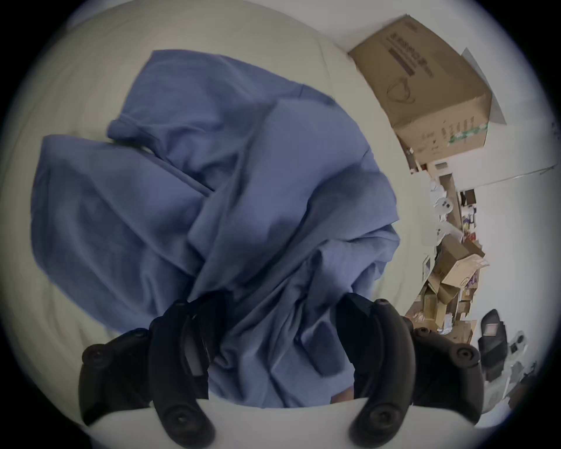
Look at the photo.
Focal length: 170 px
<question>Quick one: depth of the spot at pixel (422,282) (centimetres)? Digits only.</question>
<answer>46.2</answer>
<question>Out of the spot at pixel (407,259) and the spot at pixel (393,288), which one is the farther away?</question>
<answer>spot at pixel (407,259)</answer>
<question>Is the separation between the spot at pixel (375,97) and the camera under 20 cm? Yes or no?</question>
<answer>no</answer>
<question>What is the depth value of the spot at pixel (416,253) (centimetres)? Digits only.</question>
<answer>40.1</answer>
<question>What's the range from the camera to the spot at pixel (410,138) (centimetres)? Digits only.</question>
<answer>48.3</answer>
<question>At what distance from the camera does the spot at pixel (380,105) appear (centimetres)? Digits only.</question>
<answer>45.8</answer>
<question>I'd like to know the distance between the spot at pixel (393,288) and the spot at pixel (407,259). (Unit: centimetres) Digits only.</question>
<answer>12.2</answer>
